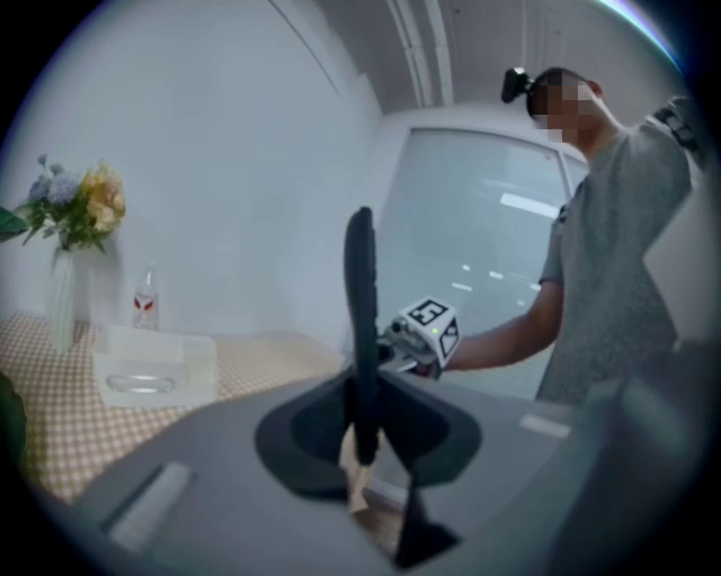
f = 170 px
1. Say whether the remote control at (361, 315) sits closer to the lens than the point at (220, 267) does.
yep
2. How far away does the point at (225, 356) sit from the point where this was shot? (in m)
The camera is 0.430m from the point at (225, 356).
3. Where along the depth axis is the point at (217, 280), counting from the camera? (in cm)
About 51.2cm.
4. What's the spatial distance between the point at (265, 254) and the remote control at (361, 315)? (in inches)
My estimate is 28.5in.
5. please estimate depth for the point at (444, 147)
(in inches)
Roughly 34.2in.
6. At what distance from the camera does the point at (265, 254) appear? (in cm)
Roughly 66.6cm.
